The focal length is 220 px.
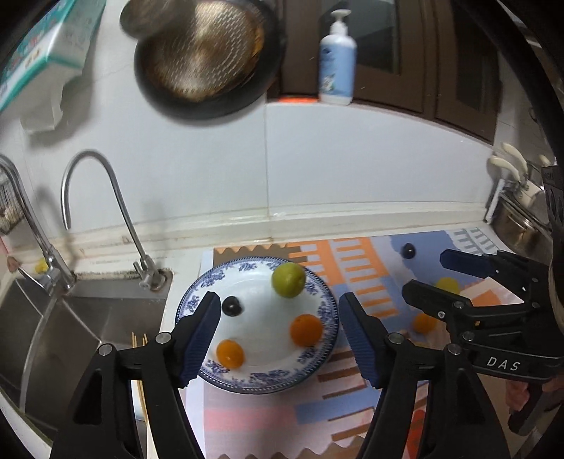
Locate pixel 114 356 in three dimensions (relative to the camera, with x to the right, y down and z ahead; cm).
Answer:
(-6.5, 4.5, 5.7)

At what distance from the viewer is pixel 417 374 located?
5.3 cm

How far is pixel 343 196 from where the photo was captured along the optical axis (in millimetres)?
403

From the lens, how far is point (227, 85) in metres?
0.227

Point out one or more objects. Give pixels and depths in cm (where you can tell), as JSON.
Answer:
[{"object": "pale blue pump bottle", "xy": [337, 60], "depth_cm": 25.0}, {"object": "shallow white plate", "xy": [319, 300], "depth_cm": 29.1}, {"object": "steel sink", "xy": [81, 318]}, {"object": "smooth green plum", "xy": [288, 280], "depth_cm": 28.3}, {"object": "small dark grape", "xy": [231, 305], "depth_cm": 27.1}, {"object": "smaller orange fruit", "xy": [230, 353], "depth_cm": 21.1}]

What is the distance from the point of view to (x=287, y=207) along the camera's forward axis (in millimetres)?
402

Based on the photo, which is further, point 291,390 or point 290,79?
point 290,79

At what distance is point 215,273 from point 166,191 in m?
0.173

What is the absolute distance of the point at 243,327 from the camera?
266 mm

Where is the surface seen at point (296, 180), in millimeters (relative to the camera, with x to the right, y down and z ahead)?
(31, -105, 371)

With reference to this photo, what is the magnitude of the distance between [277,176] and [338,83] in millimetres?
196

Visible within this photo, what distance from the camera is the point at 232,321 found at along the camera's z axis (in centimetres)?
27.3

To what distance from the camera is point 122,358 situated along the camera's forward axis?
61mm

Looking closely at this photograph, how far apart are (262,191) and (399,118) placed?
0.295 metres

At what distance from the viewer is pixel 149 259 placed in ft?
1.048

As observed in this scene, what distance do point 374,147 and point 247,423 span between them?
0.456 m

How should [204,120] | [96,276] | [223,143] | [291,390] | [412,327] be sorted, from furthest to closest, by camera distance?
[96,276], [223,143], [204,120], [412,327], [291,390]

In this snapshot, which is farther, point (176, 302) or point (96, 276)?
point (96, 276)
